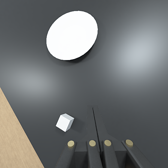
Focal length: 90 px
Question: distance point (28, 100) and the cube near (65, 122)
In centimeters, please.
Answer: 17.9 cm

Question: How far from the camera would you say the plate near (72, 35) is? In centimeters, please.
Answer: 32.4 cm

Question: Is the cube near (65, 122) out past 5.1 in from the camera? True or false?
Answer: true

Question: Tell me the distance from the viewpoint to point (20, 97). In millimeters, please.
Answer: 334 mm

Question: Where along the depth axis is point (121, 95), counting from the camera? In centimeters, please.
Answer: 24.9 cm

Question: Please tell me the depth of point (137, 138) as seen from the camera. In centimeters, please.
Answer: 22.1 cm

